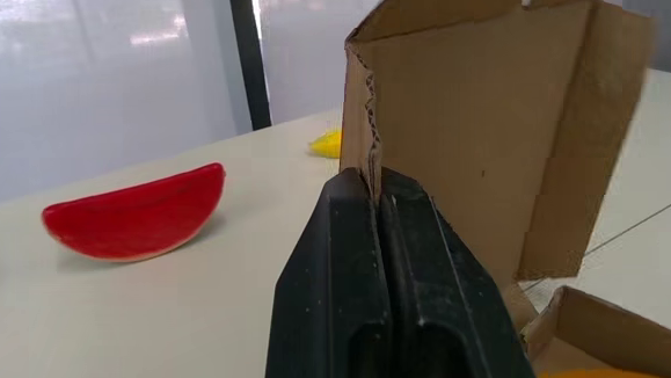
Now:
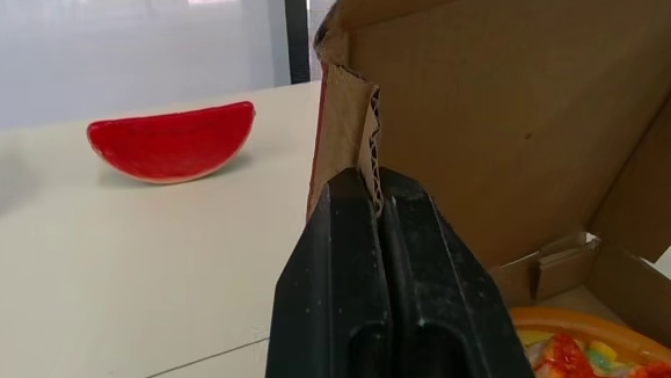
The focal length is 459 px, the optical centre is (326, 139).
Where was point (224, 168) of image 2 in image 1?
[197, 236]
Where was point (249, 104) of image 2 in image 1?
[219, 166]
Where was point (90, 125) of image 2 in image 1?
[45, 210]
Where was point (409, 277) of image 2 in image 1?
on the gripper
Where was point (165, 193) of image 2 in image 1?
[135, 271]
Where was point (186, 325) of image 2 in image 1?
out of view
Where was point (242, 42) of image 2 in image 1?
[194, 81]
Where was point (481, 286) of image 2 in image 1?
on the gripper
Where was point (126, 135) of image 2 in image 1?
[87, 215]
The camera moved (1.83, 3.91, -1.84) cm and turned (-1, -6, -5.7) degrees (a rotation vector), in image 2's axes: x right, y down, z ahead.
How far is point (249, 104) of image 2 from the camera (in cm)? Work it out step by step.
In image 1: (219, 166)
Lens distortion: small
Corrected for the turn = (219, 166) rotated by (1, 6, 5.7) degrees = (267, 149)
Shift in y = 149 - 104 = 45 px
Pixels from centre = 149 - 139 = 10 px
Depth = (focal length · move down - pixels from centre · move ahead) / shift = (459 · 3.91 - 10 · (-1.84)) / 45 = (1794.69 - (-18.4)) / 45 = 1813.09 / 45 = 40.3 cm
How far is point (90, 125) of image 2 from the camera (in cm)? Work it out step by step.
In image 1: (45, 210)
Lens distortion: small
Corrected for the turn = (45, 210) rotated by (1, 6, 5.7) degrees = (103, 174)
Shift in y = 174 - 125 = 49 px
Pixels from centre = 174 - 139 = 35 px
Depth = (focal length · move down - pixels from centre · move ahead) / shift = (459 · 3.91 - 35 · (-1.84)) / 49 = (1794.69 - (-64.4)) / 49 = 1859.09 / 49 = 37.9 cm
